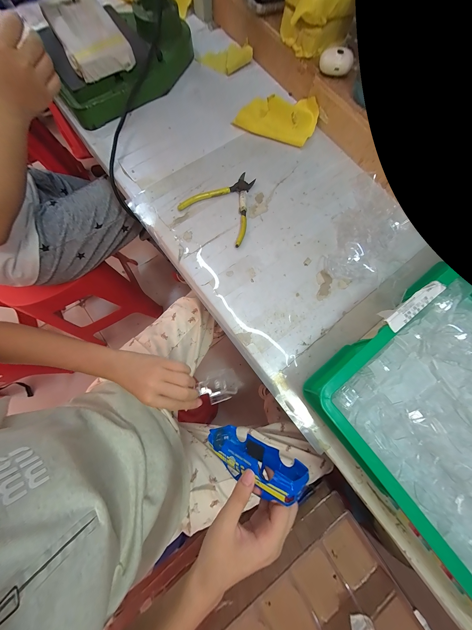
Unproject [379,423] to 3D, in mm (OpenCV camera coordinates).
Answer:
(204, 154, 287)

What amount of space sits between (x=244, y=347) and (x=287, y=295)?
0.12 m

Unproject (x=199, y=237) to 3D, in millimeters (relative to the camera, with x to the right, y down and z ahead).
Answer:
(-66, -141, 366)

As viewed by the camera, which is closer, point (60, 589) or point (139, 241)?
point (60, 589)

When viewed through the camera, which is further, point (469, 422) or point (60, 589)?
point (469, 422)

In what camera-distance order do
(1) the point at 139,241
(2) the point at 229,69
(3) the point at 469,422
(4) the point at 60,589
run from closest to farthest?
(4) the point at 60,589 → (3) the point at 469,422 → (2) the point at 229,69 → (1) the point at 139,241

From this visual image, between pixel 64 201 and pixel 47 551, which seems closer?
pixel 47 551

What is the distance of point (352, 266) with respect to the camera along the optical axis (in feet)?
1.19

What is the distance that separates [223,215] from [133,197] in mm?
171

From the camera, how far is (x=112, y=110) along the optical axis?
16.06 inches

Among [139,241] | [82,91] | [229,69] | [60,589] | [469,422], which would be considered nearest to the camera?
[60,589]

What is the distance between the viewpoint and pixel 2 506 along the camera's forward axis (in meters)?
0.17

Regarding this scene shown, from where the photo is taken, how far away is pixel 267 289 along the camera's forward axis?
353 mm

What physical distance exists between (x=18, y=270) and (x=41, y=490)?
0.50m

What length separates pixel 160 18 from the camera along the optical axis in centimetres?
40.7

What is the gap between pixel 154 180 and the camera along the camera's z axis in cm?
39.3

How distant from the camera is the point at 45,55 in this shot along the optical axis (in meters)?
0.31

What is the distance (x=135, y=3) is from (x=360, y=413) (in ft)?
2.91

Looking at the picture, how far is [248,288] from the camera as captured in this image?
351 mm

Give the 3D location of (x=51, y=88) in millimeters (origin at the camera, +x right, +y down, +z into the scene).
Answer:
(-301, -369, 329)

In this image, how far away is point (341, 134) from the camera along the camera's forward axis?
41.3 cm

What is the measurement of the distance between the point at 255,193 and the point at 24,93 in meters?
0.39

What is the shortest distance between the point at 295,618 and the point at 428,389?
555mm
